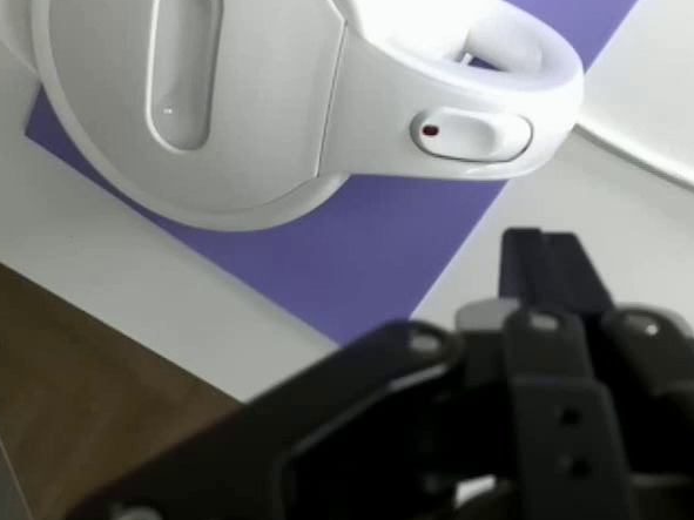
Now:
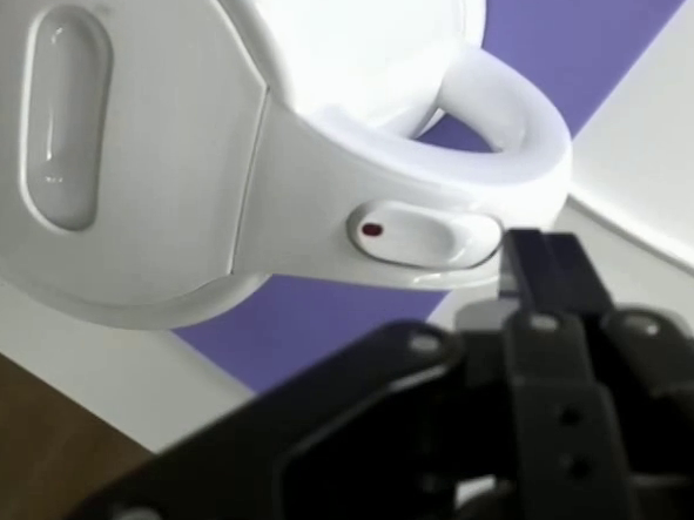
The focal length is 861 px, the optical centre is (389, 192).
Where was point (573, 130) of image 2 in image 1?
[585, 60]
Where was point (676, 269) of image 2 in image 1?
[677, 186]
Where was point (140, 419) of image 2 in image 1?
[205, 357]
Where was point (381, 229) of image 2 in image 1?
[437, 130]
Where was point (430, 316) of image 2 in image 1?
[463, 243]
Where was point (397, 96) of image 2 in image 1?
[437, 42]
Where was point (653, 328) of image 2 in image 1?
on the gripper
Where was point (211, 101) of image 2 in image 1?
[301, 35]
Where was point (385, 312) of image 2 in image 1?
[423, 242]
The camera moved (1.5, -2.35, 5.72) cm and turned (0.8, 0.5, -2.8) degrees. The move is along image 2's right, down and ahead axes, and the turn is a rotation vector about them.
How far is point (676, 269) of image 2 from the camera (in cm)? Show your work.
Match in image 1: (677, 186)
Lens distortion: small
Corrected for the turn = (677, 186) rotated by (-0.8, -0.5, 2.8) degrees = (668, 212)
Parallax in y = 212 - 269 = -57 px
Pixels from centre = 212 - 192 = 20 px
Depth = (focal length * move down - pixels from centre * move ahead) / parallax = (861 * (-2.35) - 20 * 5.72) / (-57) = (-2023.35 - 114.4) / (-57) = -2137.75 / (-57) = 37.5 cm
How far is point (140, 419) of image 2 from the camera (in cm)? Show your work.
Match in image 1: (205, 357)
Lens distortion: small
Corrected for the turn = (205, 357) rotated by (-0.8, -0.5, 2.8) degrees = (188, 360)
Parallax in y = 360 - 419 = -59 px
Pixels from centre = 360 - 192 = 168 px
Depth = (focal length * move down - pixels from centre * move ahead) / parallax = (861 * (-2.35) - 168 * 5.72) / (-59) = (-2023.35 - 960.96) / (-59) = -2984.31 / (-59) = 50.6 cm
